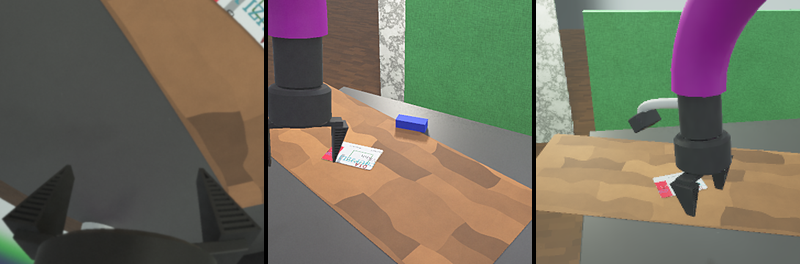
Is point (132, 77) more than 3 in from where the picture was taken?
A) Yes B) No
A

How far away from the viewer does point (191, 62) sit?
A) 9.6 in B) 5.6 in
B

From this vantage point, how far off is point (104, 159)?
A) 21.6 in B) 14.6 in C) 9.9 in
C

whats closer to the camera point (98, 91) or point (188, 213)
A) point (98, 91) B) point (188, 213)
A

Could you check which is nearer to the camera, point (220, 57) or point (39, 94)?
A) point (39, 94) B) point (220, 57)
B

